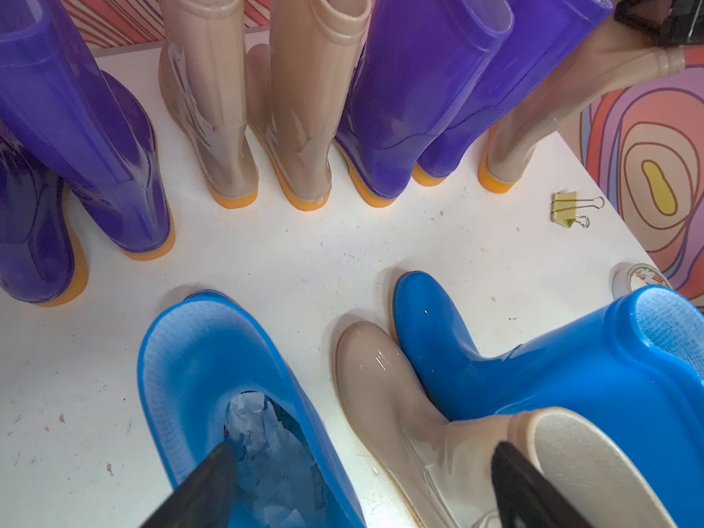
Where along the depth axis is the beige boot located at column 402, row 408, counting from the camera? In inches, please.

Its depth is about 13.2in.

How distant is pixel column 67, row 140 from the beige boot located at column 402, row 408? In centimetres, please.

Best guess: 32.0cm.

